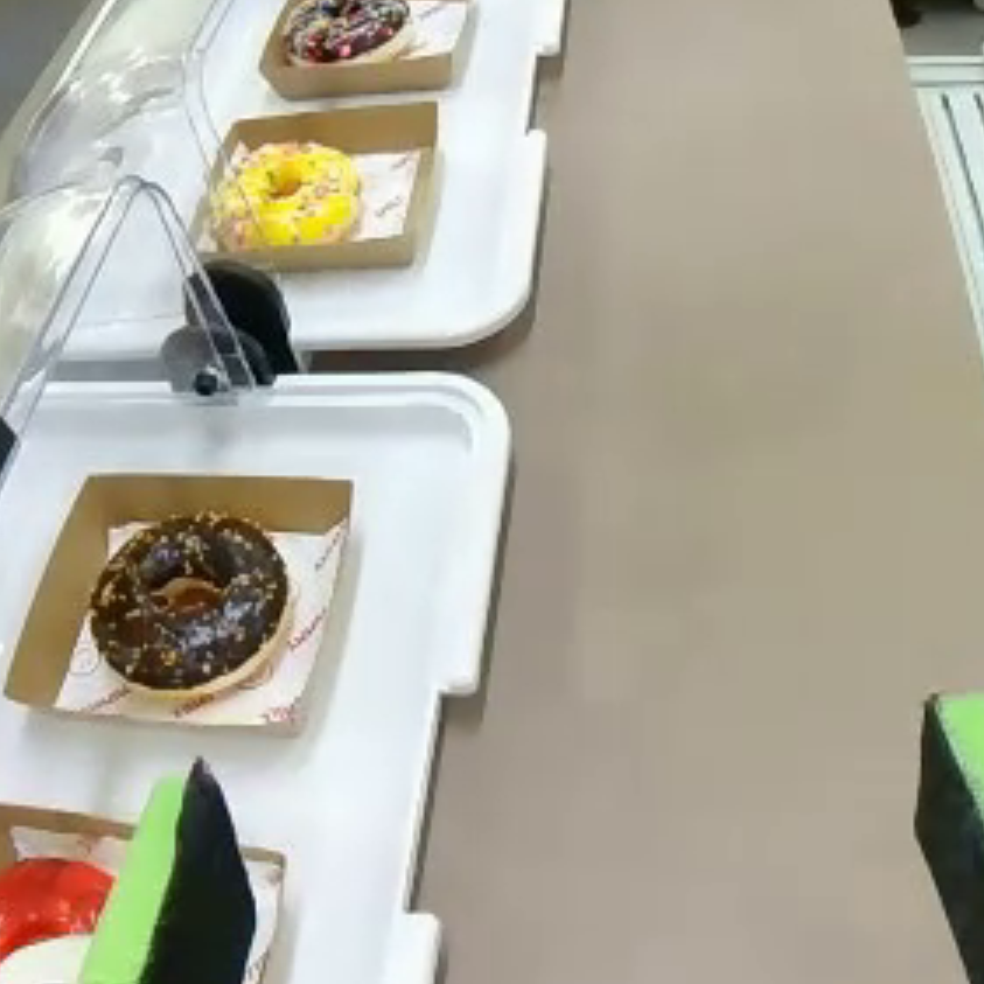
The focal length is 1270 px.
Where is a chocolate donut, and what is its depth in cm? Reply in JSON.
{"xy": [194, 600], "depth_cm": 56.2}
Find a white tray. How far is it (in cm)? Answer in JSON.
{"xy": [327, 793], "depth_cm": 49.7}
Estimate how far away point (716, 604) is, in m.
0.57
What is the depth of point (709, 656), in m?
0.55
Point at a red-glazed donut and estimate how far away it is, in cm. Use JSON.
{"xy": [29, 905], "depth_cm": 44.3}
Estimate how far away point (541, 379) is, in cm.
67.6
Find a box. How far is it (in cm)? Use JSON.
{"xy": [372, 75], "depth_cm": 86.4}
